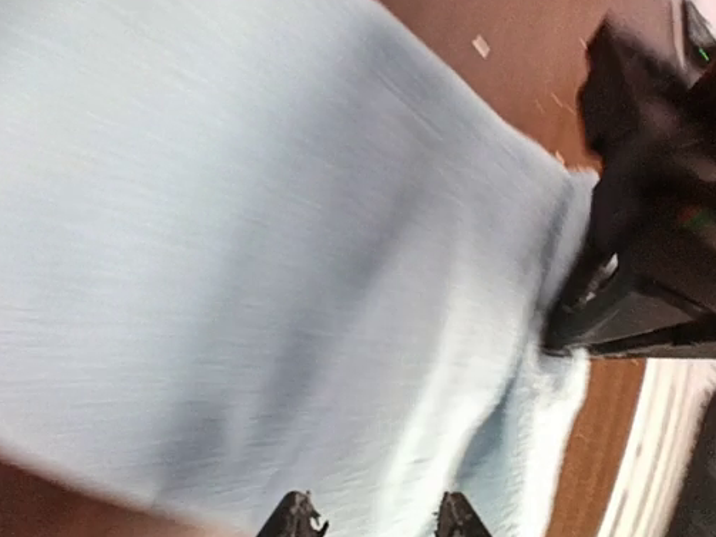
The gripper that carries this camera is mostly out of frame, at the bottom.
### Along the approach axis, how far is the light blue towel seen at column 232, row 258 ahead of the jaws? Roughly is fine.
6 cm

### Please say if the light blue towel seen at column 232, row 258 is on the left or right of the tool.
left

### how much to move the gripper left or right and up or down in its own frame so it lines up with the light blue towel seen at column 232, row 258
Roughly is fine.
left by 4 cm / up by 3 cm

